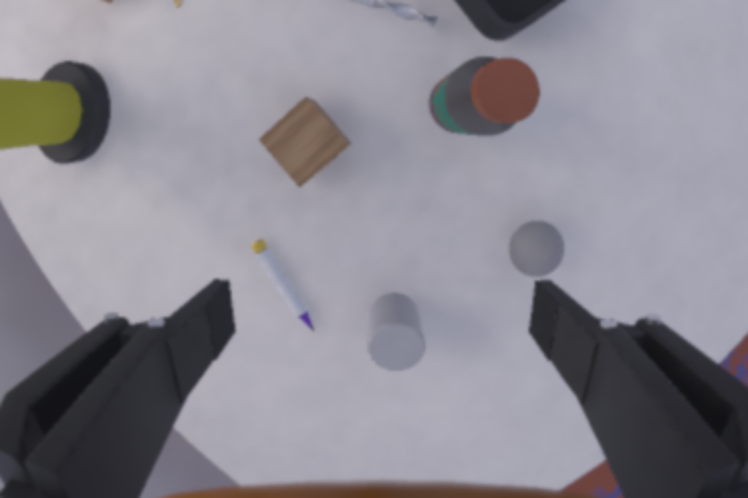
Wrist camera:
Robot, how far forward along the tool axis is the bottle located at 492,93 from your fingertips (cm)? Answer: 5.2 centimeters.
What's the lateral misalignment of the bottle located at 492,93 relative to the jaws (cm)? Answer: Right 4.9 centimeters.
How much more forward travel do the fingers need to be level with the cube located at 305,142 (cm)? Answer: 13.4 centimeters.
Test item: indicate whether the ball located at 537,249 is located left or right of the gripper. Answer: Right.
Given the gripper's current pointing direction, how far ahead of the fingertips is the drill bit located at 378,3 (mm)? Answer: 168 millimeters.
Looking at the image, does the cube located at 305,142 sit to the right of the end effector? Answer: No.
